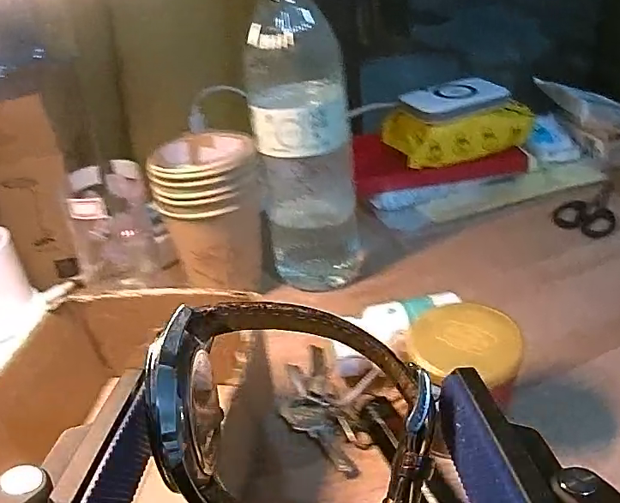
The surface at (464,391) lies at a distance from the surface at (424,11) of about 62 cm.
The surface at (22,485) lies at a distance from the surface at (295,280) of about 32 cm.
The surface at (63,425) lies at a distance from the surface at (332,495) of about 15 cm.
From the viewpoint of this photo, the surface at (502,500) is 8 cm away.
